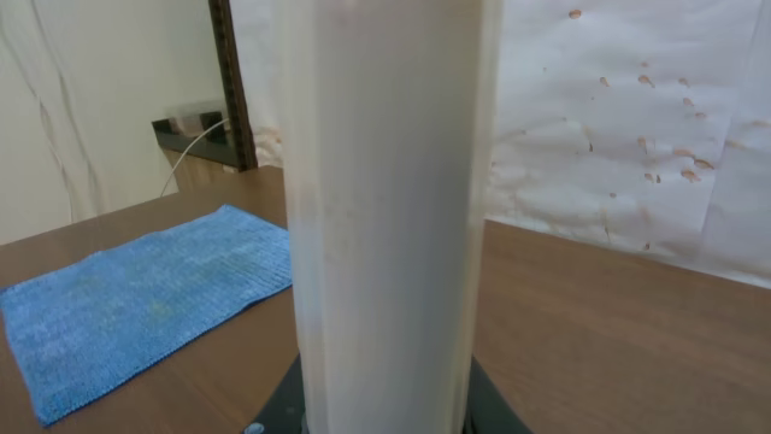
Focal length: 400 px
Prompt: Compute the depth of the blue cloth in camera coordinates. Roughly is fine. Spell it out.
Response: Thirty-nine centimetres.

